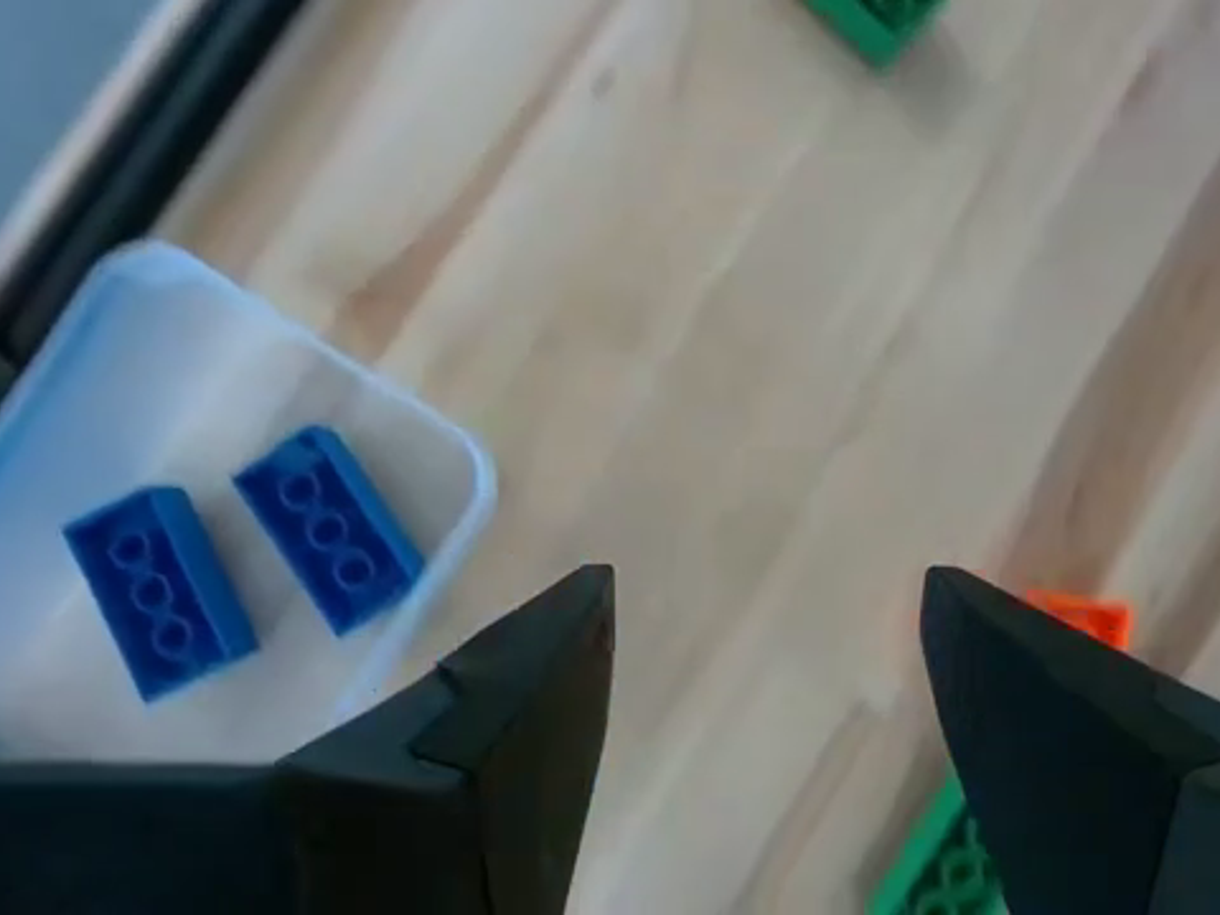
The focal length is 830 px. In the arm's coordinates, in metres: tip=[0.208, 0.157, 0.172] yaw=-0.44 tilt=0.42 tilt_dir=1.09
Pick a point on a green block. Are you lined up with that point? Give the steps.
Green block: pixel (931, 875)
Going straight down, the gripper lands at: (729, 557)
Gap right in the image: about 0.067 m
Gap up in the image: about -0.108 m
Image right, in the arm's axes = (cos(yaw), sin(yaw)) = (cos(-0.44), sin(-0.44)) = (0.905, -0.426)
Image up, in the arm's axes = (-sin(yaw), cos(yaw)) = (0.426, 0.905)
Move = gap right * image right + gap up * image up = 0.067 * (0.905, -0.426) + (-0.108) * (0.426, 0.905) = (0.015, -0.126) m
New position = tip + move = (0.208, 0.157) + (0.015, -0.126) = (0.223, 0.031) m
Length of the move = sqrt(0.015^2 + (-0.126)^2) = 0.127 m
Lined up (within 0.02 m)? 0.127 >= 0.02, so no
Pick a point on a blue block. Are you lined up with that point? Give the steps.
Blue block: pixel (138, 545)
Going straight down, the gripper lands at: (729, 557)
Gap right in the image: about -0.200 m
Gap up in the image: about 0.005 m
Image right, in the arm's axes = (cos(yaw), sin(yaw)) = (cos(-0.44), sin(-0.44)) = (0.905, -0.426)
Image up, in the arm's axes = (-sin(yaw), cos(yaw)) = (0.426, 0.905)
Move = gap right * image right + gap up * image up = -0.200 * (0.905, -0.426) + 0.005 * (0.426, 0.905) = (-0.179, 0.090) m
New position = tip + move = (0.208, 0.157) + (-0.179, 0.090) = (0.029, 0.247) m
Length of the move = sqrt((-0.179)^2 + 0.090^2) = 0.200 m
Lined up (within 0.02 m)? 0.200 >= 0.02, so no
